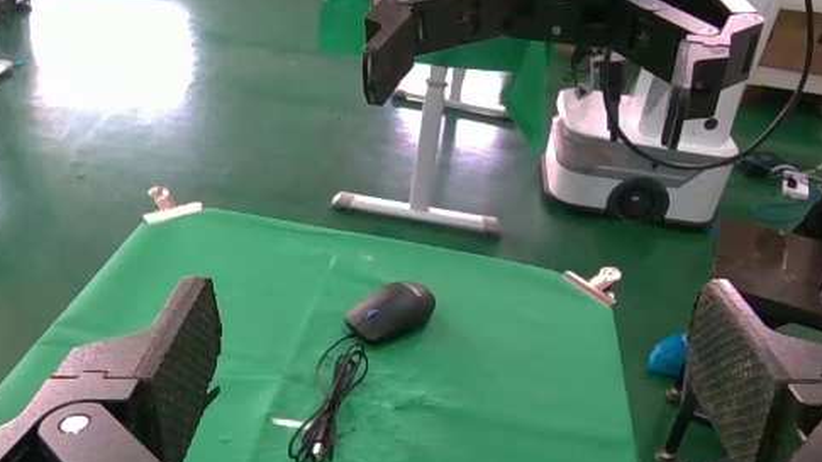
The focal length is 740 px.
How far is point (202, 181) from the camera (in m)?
2.263
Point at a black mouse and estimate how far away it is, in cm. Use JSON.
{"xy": [390, 308], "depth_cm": 76.4}
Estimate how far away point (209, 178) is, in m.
2.279
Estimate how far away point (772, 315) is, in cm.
128.6
